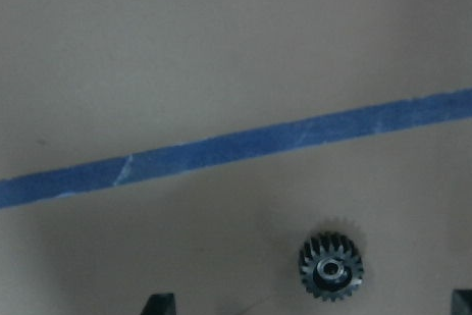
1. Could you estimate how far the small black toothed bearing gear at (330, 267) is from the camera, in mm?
Approximately 168 millimeters.
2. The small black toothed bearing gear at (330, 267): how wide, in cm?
Approximately 2.3 centimeters.
